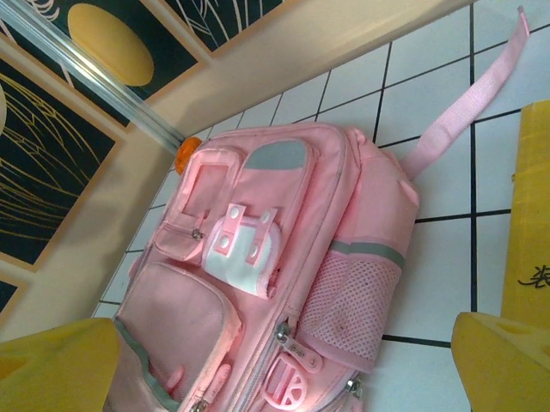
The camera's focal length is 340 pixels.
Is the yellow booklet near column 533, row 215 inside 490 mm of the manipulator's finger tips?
yes

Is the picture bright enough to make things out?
Yes, the scene is well lit, though the image looks a little soft and grainy.

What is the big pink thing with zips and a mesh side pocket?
A backpack

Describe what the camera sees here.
A pink backpack with grey trim lies on a white tiled surface with dark grout lines, one strap stretched out behind it. A small orange object sits near its far end, and a yellow item with dark writing is at the right. Dark panels with gold patterns are in the background, and yellow gripper fingers show at the lower edges.

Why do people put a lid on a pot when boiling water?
The lid keeps heat and steam in, so the water boils sooner.

